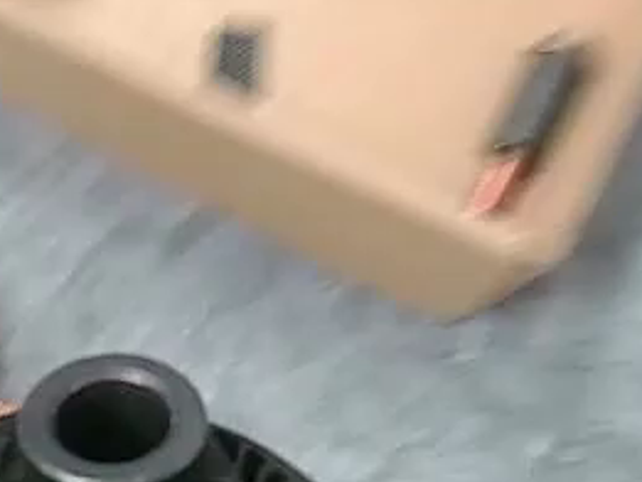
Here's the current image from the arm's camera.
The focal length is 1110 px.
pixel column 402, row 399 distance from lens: 0.319 metres
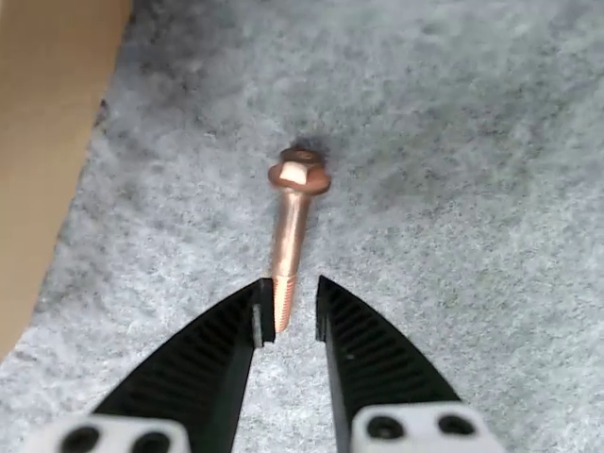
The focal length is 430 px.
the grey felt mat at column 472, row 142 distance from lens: 0.158 metres
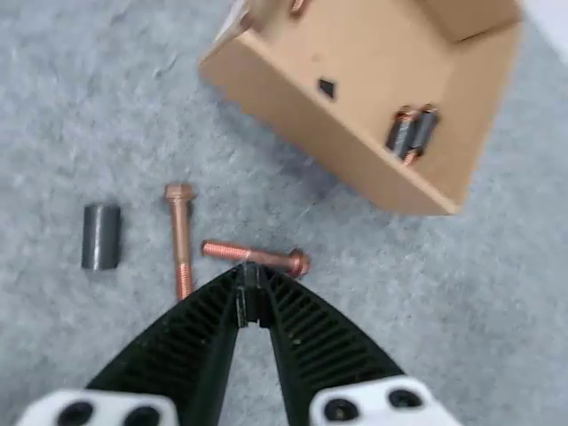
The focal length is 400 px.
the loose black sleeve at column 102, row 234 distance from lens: 0.207 metres
